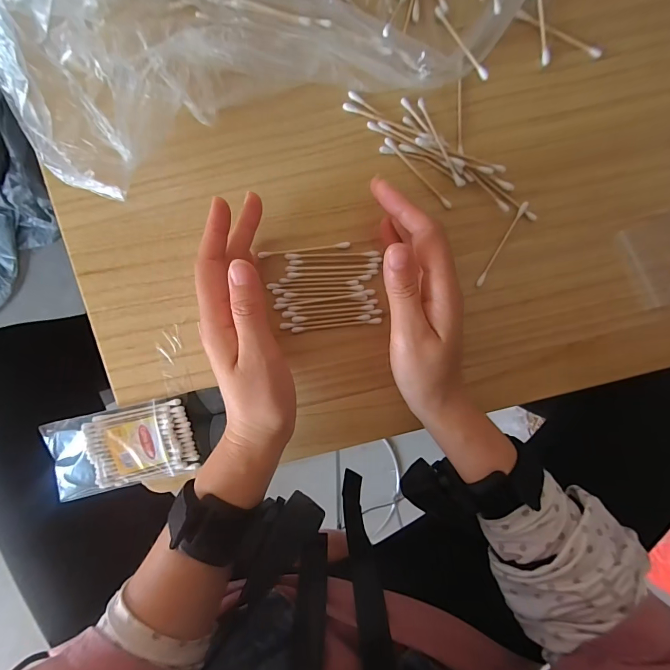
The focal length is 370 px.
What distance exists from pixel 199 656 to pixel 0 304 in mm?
892

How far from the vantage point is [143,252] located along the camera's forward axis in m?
0.285

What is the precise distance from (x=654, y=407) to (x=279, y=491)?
675 millimetres

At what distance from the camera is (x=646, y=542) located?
30.6 centimetres

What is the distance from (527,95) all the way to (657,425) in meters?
0.307

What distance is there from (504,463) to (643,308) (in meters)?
0.181

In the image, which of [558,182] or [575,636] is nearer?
[575,636]

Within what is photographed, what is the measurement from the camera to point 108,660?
200 mm

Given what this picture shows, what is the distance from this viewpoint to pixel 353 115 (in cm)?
27.5

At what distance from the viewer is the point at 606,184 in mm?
290

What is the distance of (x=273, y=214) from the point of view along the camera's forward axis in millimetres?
283

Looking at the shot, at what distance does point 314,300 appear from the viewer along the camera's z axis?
28.9 centimetres

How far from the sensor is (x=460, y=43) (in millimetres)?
264

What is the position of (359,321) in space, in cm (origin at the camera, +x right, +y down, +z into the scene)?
(2.0, -1.1, 29.0)

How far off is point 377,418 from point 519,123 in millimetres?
258

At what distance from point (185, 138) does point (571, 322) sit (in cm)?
33.4

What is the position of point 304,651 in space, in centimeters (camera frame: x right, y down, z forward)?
(-2.4, 24.5, 28.3)

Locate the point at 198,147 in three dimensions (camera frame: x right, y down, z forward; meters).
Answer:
(-0.103, -0.141, 0.275)

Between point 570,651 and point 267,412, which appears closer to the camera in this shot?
point 267,412

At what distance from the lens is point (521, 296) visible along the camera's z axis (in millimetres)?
294

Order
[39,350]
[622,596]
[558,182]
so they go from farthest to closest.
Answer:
1. [39,350]
2. [558,182]
3. [622,596]

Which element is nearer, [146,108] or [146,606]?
[146,606]

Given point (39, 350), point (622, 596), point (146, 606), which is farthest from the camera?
point (39, 350)
